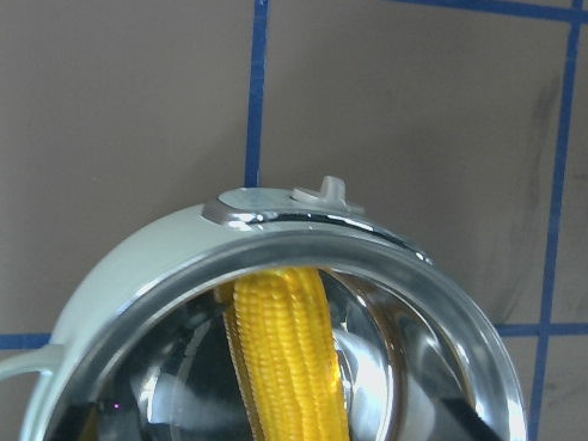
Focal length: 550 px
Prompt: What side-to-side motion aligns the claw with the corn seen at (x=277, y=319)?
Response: right by 1.8 cm

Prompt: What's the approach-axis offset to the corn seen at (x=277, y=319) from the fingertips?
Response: around 12.6 cm

